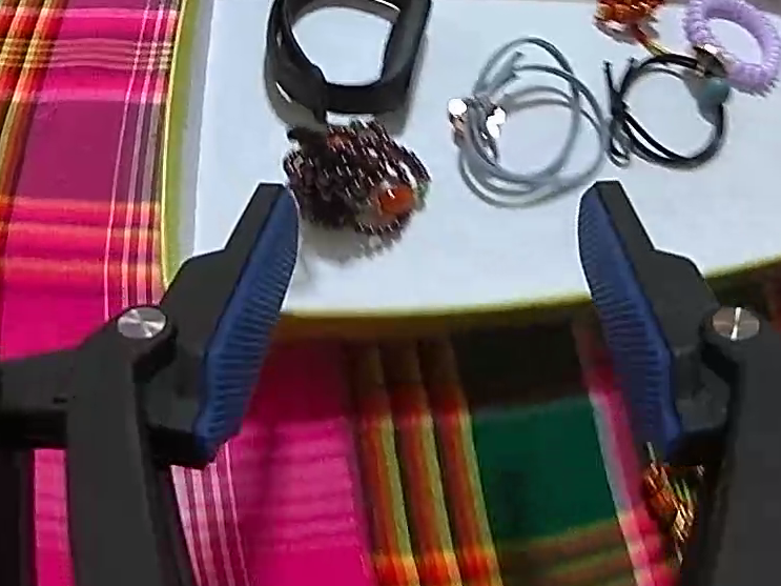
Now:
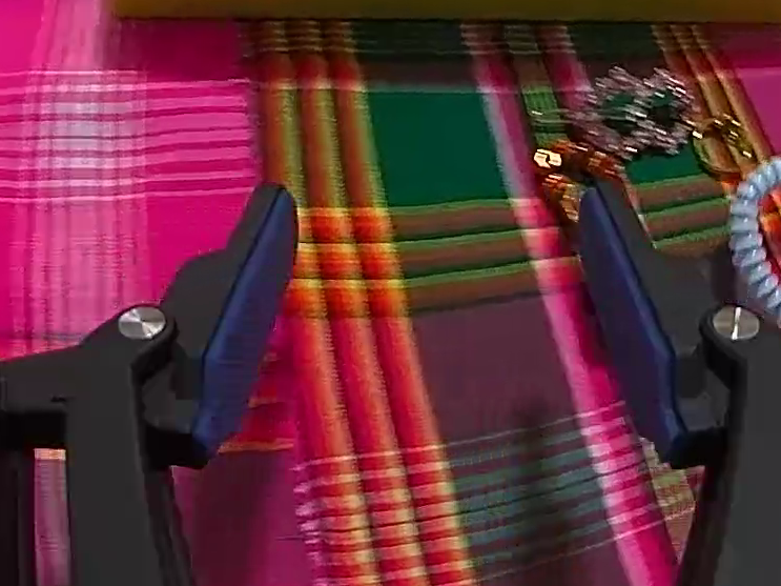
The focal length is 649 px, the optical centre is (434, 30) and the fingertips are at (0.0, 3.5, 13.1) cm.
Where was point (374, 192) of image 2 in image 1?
[482, 531]
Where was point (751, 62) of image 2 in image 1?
out of view
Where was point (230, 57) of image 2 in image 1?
[322, 391]
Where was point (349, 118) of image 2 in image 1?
[454, 454]
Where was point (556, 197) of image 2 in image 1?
[664, 512]
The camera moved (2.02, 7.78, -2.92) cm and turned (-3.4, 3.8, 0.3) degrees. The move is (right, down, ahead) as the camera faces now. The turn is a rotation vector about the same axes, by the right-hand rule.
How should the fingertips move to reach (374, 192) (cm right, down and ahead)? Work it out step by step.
Match in image 1: (482, 531)
Lens distortion: too large to triangulate
Depth by eye ≈ 16.6 cm
Right of the camera = (x - centre x) × depth / focal length = (374 - 434) × 16.6 / 649 = -1.5 cm
Down from the camera = (y - centre y) × depth / focal length = (192 - 30) × 16.6 / 649 = 4.1 cm
Offset = (right, down, depth) - fingertips = (-1.5, 4.1, 16.6) - (0.0, 3.5, 13.1) = (-1.5, 0.6, 3.5) cm
Would the fingertips close on that exact spot? no
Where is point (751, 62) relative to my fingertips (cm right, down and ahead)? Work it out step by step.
Match in image 1: out of view, so can't triangulate
Depth by eye ≈ 23.9 cm
Right of the camera ≈ 12.7 cm
Down from the camera ≈ 1.3 cm
Offset = (right, down, depth) - fingertips = (12.7, 1.3, 23.9) - (0.0, 3.5, 13.1) = (12.7, -2.2, 10.8) cm
Would the fingertips close on that exact spot? no
